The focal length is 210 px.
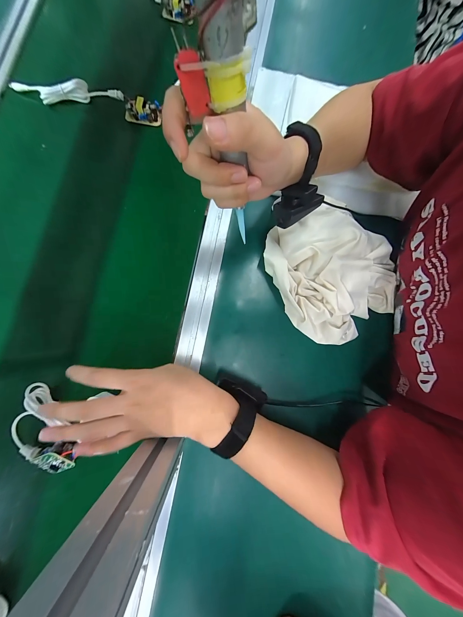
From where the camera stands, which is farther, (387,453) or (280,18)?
(280,18)

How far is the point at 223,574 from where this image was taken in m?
0.310

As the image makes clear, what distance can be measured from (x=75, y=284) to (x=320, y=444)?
1.769 ft

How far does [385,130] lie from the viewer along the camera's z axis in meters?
0.271

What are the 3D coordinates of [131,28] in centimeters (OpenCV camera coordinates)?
(-35.2, -99.0, 73.0)

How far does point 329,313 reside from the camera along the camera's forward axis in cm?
30.0

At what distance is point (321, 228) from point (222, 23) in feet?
0.821

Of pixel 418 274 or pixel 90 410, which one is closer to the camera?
pixel 90 410

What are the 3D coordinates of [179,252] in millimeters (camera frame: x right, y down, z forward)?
(-124, -135, 498)

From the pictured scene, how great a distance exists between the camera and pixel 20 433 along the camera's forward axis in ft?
0.963

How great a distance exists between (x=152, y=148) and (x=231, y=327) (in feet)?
1.212

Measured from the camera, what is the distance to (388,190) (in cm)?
35.1

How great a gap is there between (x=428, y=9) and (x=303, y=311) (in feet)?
3.230

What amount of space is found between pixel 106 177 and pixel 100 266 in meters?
0.179

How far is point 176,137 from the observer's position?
0.147 meters

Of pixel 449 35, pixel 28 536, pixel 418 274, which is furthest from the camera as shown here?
pixel 449 35

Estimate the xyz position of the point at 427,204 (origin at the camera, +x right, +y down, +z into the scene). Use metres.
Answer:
(0.245, -0.130, 0.259)

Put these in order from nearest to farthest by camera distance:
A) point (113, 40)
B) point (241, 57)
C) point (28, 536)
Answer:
point (241, 57) → point (28, 536) → point (113, 40)

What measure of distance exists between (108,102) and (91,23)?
27.86 inches

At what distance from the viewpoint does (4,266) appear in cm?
41.7

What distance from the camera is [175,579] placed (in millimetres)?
301

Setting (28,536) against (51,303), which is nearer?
(28,536)

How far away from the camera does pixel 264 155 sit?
16.5 cm
